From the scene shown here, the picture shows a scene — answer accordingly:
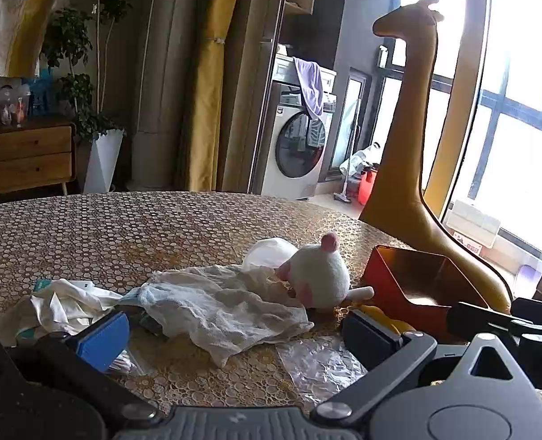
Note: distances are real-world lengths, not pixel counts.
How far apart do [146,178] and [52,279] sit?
1.652 metres

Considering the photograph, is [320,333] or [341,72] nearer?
[320,333]

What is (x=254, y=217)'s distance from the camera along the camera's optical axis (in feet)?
2.569

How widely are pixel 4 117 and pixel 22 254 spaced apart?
4.716 ft

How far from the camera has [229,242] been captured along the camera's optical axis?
65.3 cm

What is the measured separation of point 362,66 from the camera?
2.619 meters

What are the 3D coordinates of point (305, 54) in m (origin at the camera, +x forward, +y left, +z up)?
(2.465, -0.301, 1.342)

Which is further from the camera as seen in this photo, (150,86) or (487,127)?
(487,127)

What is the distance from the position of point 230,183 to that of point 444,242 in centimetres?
136.9

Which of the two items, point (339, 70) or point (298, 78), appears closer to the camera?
point (298, 78)

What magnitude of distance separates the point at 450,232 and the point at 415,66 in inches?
68.82

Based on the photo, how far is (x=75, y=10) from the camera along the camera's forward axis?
52.52 inches

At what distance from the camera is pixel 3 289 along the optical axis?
1.217ft

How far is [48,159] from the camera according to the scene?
4.873ft

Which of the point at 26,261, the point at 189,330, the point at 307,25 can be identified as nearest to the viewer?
the point at 189,330

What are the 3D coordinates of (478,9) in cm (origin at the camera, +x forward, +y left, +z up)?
(90.4, -82.2, 80.9)

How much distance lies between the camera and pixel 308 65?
2112 millimetres

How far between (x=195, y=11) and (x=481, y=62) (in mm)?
1501

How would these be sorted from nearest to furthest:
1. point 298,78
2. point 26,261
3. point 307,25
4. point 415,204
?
point 26,261
point 415,204
point 298,78
point 307,25

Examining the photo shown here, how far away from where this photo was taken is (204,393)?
0.325 m

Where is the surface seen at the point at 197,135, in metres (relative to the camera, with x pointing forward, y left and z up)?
(1.808, 0.405, 0.481)

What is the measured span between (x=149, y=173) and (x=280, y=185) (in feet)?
2.987

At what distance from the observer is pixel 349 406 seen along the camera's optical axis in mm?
65
